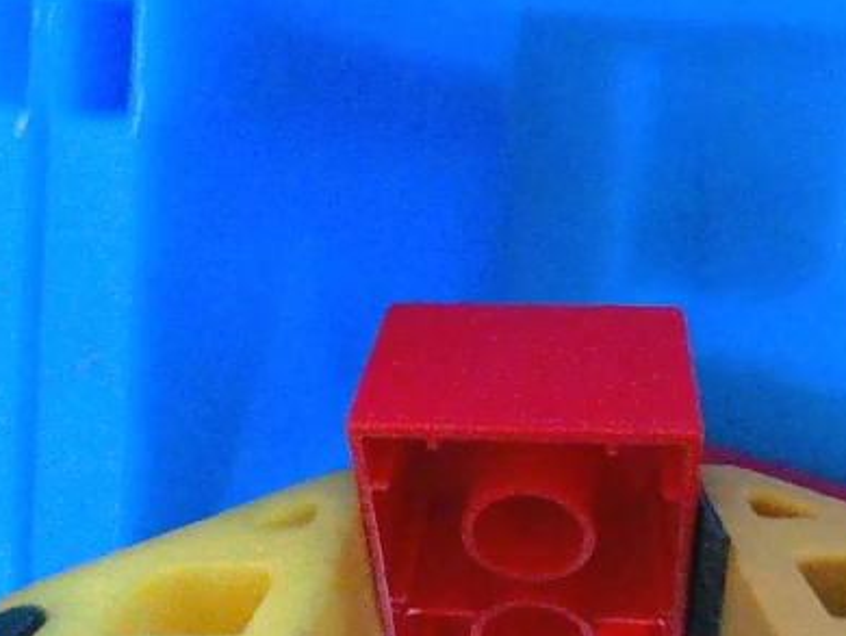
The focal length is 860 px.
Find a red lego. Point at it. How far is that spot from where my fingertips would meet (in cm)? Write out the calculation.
Where the fingertips would meet: at (535, 515), depth ≈ 9.3 cm
Red lego: at (528, 439), depth ≈ 7.1 cm
Ahead = object depth - fingertip depth = 7.1 - 9.3 = -2.2 cm
Right of the fingertips ≈ -0.1 cm
Down from the fingertips ≈ -1.4 cm
Distance = sqrt(ahead^2 + right^2 + down^2) = sqrt((-2.2)^2 + (-0.1)^2 + (-1.4)^2) = 2.6 cm
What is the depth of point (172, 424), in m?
0.20
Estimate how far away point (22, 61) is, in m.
0.20
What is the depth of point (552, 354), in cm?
8.1
